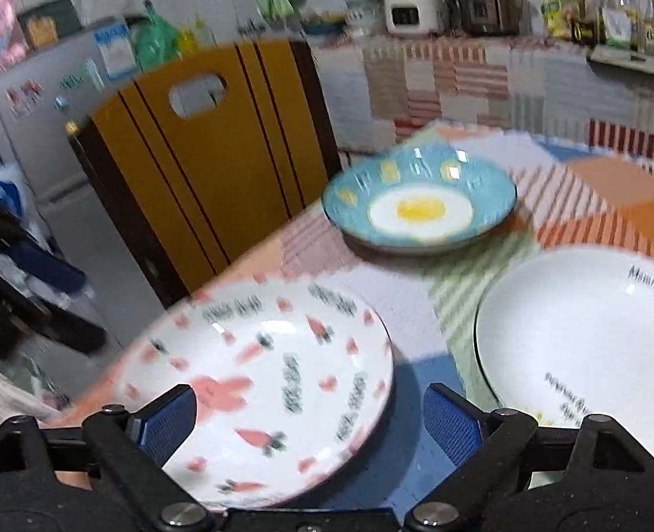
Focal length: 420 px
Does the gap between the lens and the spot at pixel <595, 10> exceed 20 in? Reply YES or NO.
YES
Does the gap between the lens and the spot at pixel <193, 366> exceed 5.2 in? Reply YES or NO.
YES
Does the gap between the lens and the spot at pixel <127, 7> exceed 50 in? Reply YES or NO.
YES
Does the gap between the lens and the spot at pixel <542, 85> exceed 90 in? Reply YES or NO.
NO
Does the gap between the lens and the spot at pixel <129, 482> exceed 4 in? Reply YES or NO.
NO
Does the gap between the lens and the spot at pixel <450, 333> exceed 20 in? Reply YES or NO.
NO
